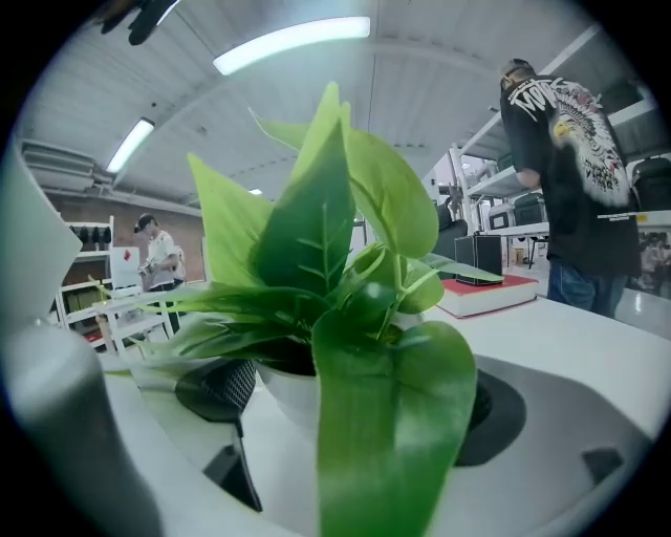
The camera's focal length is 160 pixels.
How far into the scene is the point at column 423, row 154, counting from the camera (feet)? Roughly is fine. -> 9
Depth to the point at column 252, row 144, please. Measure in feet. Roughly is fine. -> 7
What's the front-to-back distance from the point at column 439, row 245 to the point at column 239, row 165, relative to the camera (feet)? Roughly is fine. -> 6
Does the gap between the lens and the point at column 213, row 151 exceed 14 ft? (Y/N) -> N
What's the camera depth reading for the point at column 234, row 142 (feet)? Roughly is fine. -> 6
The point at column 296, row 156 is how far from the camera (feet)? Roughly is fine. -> 9
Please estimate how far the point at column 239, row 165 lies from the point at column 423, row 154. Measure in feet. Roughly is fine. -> 13
